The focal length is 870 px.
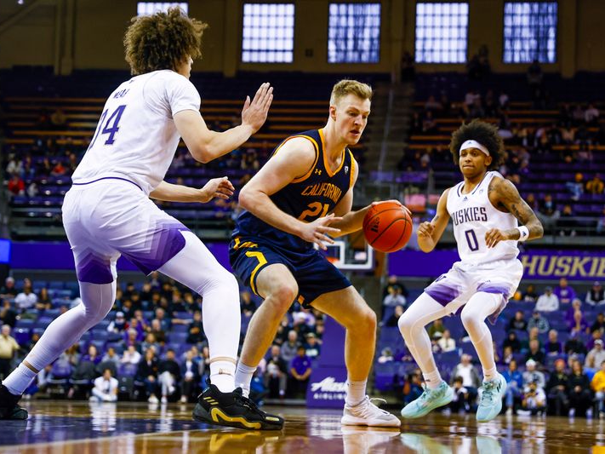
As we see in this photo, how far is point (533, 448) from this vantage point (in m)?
4.11

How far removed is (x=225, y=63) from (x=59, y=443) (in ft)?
77.4

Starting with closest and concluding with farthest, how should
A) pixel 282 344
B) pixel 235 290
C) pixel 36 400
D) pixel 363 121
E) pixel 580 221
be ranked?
1. pixel 235 290
2. pixel 363 121
3. pixel 36 400
4. pixel 282 344
5. pixel 580 221

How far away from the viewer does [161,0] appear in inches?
1071

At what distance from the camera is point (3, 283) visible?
705 inches

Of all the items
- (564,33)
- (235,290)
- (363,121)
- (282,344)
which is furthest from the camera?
(564,33)

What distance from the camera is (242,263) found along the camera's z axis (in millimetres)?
5087

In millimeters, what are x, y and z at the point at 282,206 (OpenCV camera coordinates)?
(-122, -122, 5217)

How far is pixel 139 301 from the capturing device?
54.2 feet

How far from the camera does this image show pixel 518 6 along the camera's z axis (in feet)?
84.3

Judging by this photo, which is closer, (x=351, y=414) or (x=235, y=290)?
(x=235, y=290)

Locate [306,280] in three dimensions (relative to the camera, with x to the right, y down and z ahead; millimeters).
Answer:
(25, 315, 5109)

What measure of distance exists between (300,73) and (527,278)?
38.1ft

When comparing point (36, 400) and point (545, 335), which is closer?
point (36, 400)

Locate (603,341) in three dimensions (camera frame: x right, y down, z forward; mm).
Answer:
(4987, 1902, 14342)

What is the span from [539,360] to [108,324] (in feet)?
25.5

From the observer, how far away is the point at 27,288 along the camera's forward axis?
17.2 m

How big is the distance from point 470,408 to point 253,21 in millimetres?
17214

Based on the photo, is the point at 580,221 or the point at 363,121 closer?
the point at 363,121

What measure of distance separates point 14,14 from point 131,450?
2532 cm

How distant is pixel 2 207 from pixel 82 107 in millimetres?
7232

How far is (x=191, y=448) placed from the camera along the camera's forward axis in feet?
11.6

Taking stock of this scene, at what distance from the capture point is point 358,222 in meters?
5.48
